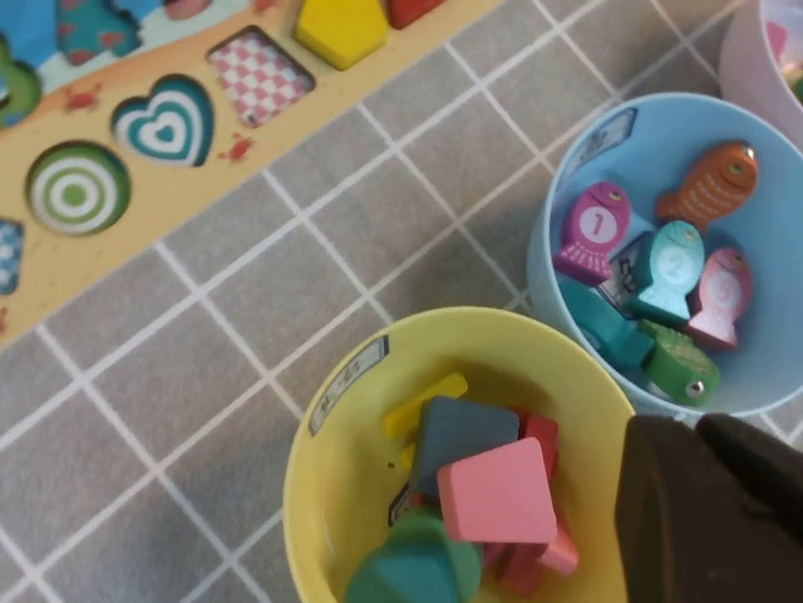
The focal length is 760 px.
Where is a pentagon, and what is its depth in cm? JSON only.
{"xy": [340, 28], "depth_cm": 31.1}
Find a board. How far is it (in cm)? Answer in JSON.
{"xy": [127, 251], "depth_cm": 28.1}
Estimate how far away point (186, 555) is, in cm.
26.4
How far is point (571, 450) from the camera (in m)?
0.27
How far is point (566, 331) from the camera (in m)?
0.26
